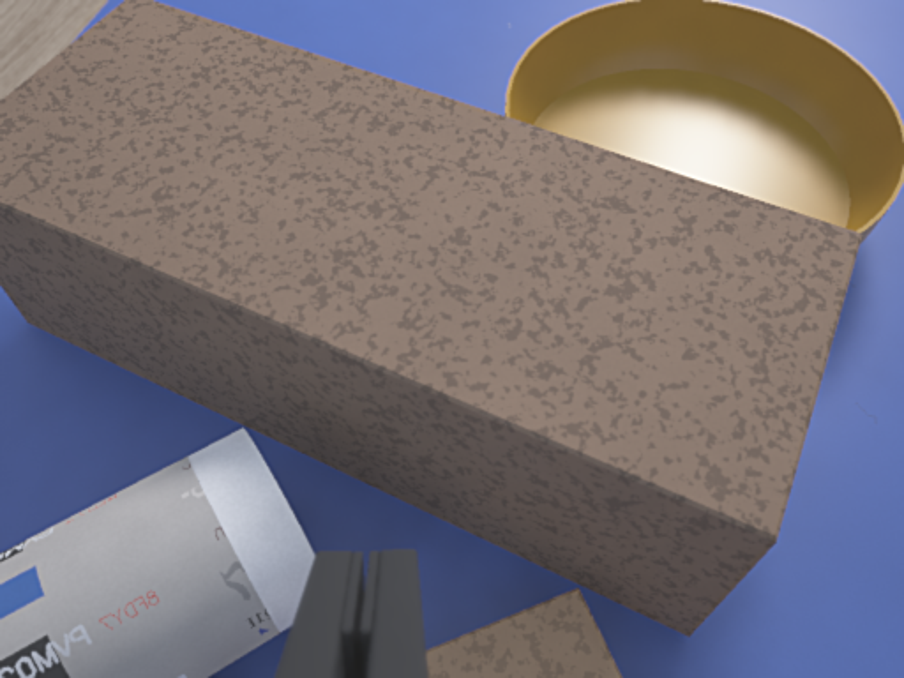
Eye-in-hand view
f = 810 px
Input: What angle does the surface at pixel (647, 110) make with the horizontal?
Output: 0°
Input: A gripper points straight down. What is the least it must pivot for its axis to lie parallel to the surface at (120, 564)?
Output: 85°
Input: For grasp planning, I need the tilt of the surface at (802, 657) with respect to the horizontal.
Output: 0°
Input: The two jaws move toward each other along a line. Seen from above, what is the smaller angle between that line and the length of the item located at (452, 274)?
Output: 28°
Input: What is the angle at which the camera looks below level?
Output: 55°
